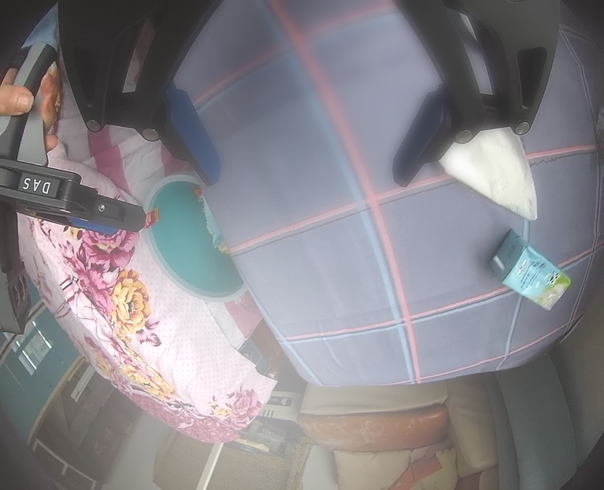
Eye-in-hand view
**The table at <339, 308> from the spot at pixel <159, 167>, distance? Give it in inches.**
19 inches

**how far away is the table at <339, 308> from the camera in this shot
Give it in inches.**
10 inches

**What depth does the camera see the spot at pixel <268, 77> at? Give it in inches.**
6 inches

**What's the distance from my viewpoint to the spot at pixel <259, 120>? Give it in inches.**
7 inches

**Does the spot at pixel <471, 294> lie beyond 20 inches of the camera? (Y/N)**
N

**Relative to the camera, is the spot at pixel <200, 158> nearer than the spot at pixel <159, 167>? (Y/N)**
Y

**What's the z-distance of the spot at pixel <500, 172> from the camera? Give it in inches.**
6 inches

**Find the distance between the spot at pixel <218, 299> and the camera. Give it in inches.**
15 inches

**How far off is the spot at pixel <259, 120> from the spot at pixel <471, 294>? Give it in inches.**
11 inches

